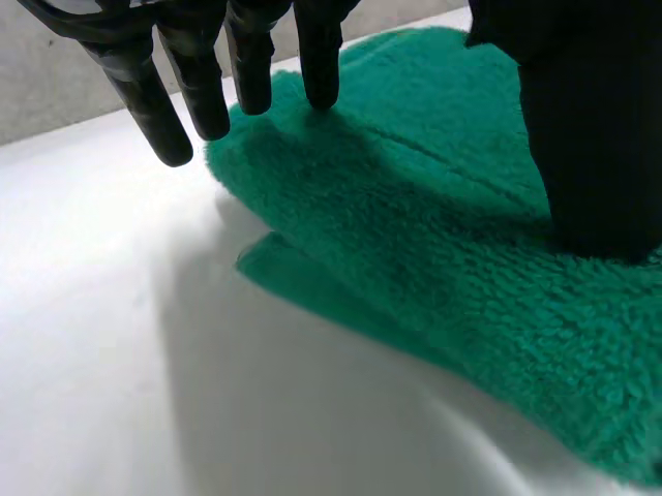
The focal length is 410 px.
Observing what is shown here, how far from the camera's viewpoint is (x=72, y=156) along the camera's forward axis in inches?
18.02

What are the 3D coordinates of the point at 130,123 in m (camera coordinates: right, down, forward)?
(-0.255, -0.162, 0.511)

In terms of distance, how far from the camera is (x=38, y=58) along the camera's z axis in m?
0.519

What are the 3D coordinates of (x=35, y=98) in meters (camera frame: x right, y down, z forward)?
(-0.395, -0.204, 0.536)

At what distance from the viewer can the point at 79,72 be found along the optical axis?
0.542 m

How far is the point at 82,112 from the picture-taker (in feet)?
1.849

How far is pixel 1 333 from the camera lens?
0.932ft

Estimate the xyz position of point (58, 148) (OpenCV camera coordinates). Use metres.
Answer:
(-0.327, -0.124, 0.481)

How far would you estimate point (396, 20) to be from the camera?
68.0cm

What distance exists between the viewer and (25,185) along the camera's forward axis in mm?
425

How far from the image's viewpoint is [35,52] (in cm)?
51.5

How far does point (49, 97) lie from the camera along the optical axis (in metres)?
0.542
